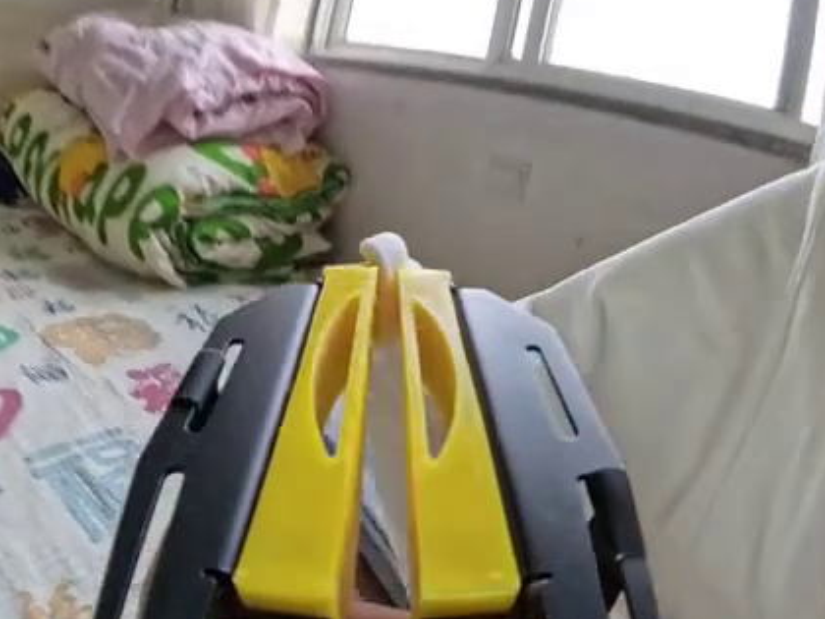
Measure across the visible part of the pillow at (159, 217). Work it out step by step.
Physical size ≈ 35.4 cm
Endpoints: (147, 276), (175, 145)
Apparent size = √((175 − 147)² + (276 − 145)²) = 134 px
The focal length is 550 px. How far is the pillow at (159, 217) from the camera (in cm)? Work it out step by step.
Depth = focal length × physical size / apparent size = 550 × 35.4 / 134 = 145.3 cm
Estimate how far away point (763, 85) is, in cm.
133.8
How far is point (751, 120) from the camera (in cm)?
119.8
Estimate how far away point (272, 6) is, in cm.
192.9
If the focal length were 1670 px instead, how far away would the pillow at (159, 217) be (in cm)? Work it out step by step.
Depth = focal length × physical size / apparent size = 1670 × 35.4 / 134 = 441.2 cm
